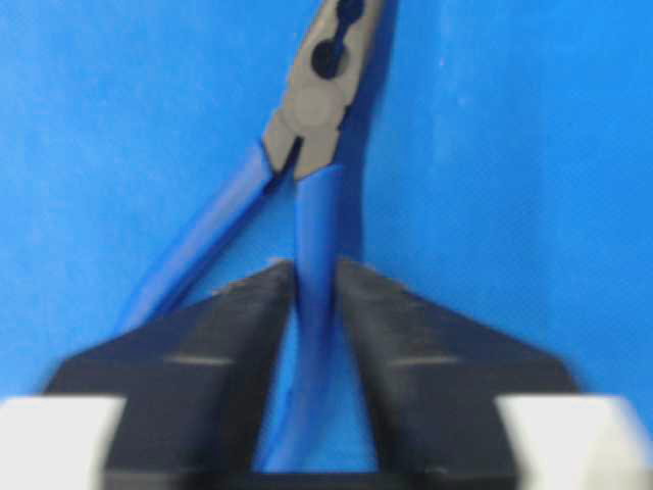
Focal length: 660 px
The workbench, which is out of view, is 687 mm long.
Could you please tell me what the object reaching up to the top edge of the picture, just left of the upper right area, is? A pair of pliers
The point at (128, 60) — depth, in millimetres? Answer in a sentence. In this image, the depth of the point at (128, 60) is roughly 165 millimeters.
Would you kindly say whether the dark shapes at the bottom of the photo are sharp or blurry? They are blurry.
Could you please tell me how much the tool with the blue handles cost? The photo can't show what the tool cost, so I can't tell.
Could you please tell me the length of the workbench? The workbench is 687 mm long.
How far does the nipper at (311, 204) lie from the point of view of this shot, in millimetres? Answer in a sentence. Seen from the camera, the nipper at (311, 204) lies at a depth of 142 millimeters.
